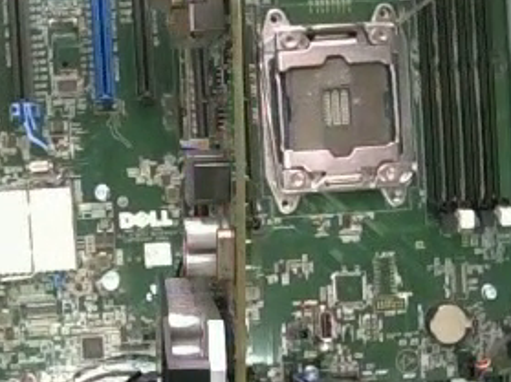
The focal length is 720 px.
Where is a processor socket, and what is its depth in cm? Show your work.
Pixel: (334, 81)
Edge pixels: (331, 26), (342, 188)
Span in pixels = √((342 − 331)² + (188 − 26)²) = 162 px
Physical span ≈ 8.2 cm
Distance = focal length × physical span ÷ span in pixels = 720 × 8.2 ÷ 162 = 36.4 cm
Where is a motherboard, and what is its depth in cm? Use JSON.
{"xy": [68, 139], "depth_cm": 36.3}
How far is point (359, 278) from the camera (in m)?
0.369
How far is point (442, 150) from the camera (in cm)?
36.6
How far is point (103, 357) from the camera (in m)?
0.366
